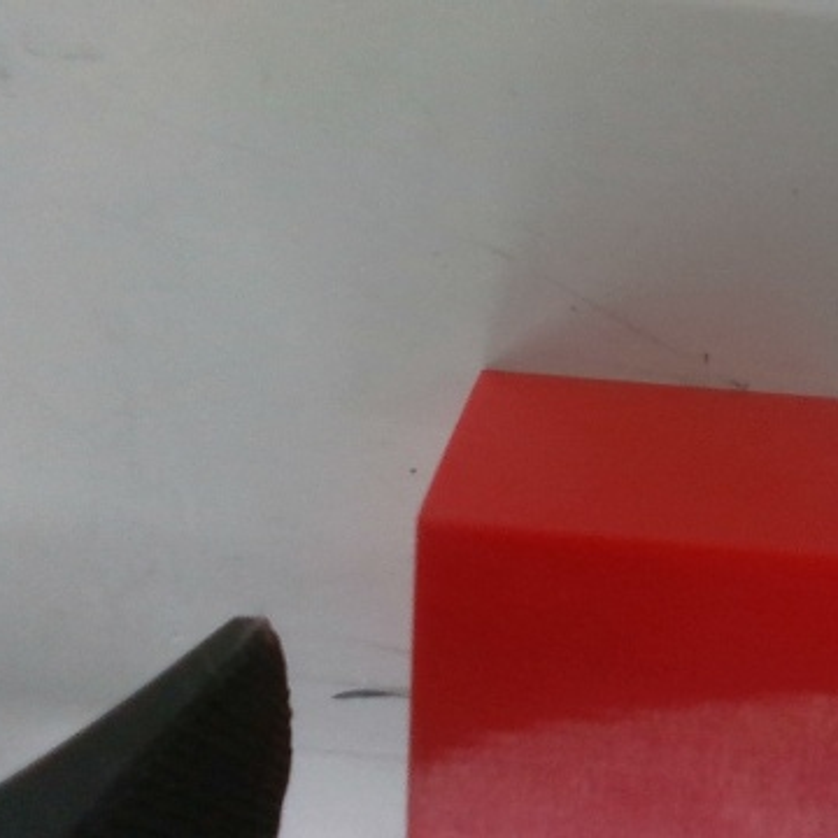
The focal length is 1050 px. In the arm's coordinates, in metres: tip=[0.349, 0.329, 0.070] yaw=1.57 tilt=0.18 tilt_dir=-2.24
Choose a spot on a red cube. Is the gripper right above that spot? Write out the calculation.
Red cube: pixel (683, 580)
Where the gripper would land: (605, 698)
Error right in the picture ≈ 0.008 m
Error up in the picture ≈ 0.019 m
Picture right, in the arm's axes = (cos(yaw), sin(yaw)) = (cos(1.57), sin(1.57)) = (0.001, 1.000)
Picture up, in the arm's axes = (-sin(yaw), cos(yaw)) = (-1.000, 0.001)
Move = error right × picture right + error up × picture up = 0.008 × (0.001, 1.000) + 0.019 × (-1.000, 0.001) = (-0.019, 0.008) m
Target = tip + move = (0.349, 0.329) + (-0.019, 0.008) = (0.330, 0.337) m
Length of the move = √((-0.019)² + 0.008²) = 0.021 m
Lined up (within 0.02 m)? 0.021 ≥ 0.02, so no
